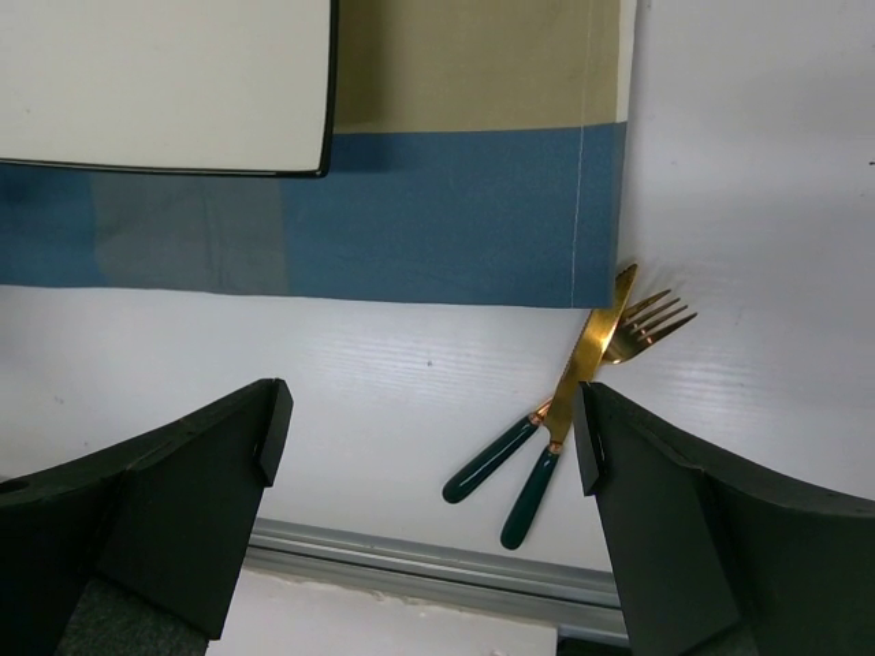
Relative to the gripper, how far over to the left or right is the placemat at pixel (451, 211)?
right 0.6 cm
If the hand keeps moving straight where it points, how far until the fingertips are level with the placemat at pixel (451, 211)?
14.4 cm
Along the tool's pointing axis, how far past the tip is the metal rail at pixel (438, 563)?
3.1 cm
